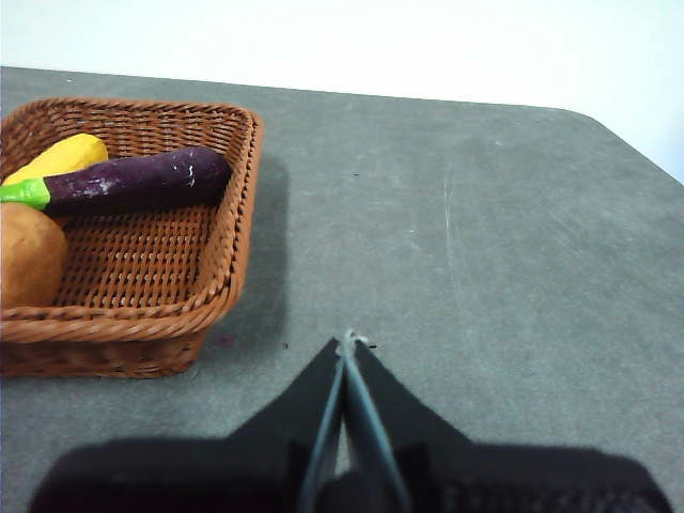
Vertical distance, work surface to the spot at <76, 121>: 4.8 centimetres
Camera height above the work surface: 20.9 centimetres
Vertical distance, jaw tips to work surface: 11.2 centimetres
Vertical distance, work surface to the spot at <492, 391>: 0.0 centimetres
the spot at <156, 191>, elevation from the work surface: 4.1 centimetres
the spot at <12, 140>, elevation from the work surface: 5.0 centimetres
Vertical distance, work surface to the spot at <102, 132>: 4.1 centimetres
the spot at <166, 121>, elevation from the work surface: 5.1 centimetres
